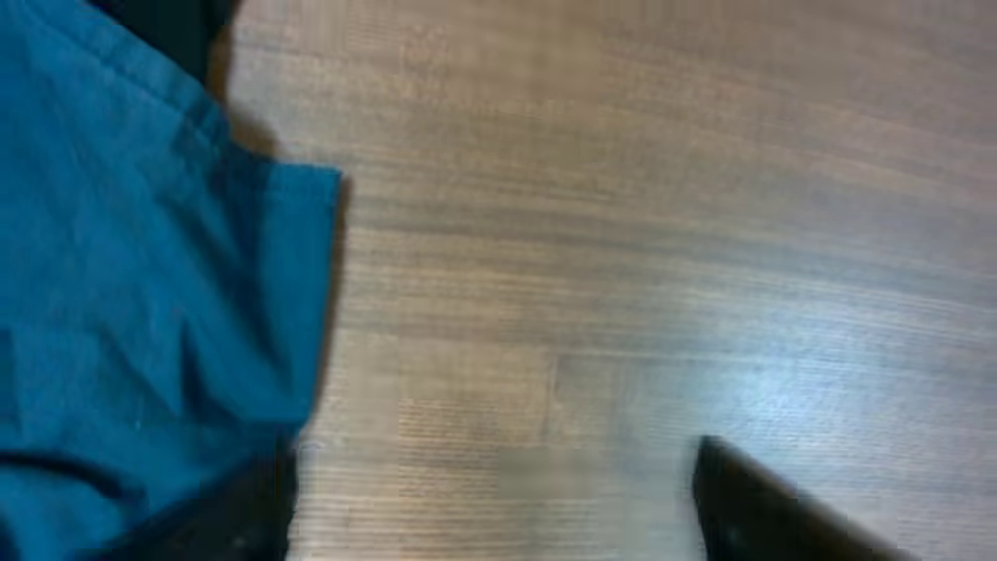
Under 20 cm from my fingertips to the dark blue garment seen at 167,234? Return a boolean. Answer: True
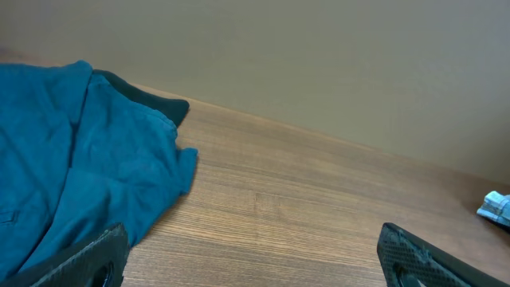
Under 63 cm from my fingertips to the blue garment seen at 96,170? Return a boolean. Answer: True
